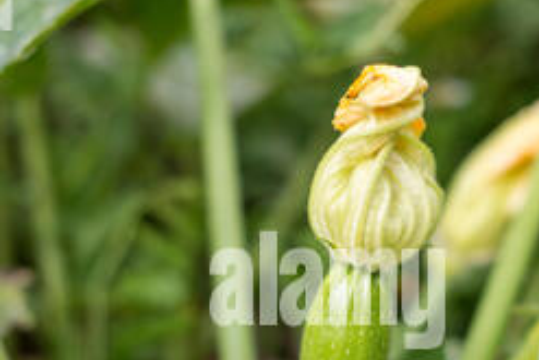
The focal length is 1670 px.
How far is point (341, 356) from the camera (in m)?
0.614
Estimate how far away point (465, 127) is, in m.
1.041
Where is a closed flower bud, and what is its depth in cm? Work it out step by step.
Pixel: (378, 173)
Endpoints: (367, 267), (389, 66)
Size in the image = sqrt((389 - 367)^2 + (267 - 66)^2) = 202 px
Real size: about 7.2 cm
Depth = focal length * real size / size in the image = 1670 * 7.2 / 202 = 59.5 cm
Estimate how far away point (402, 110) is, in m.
0.578
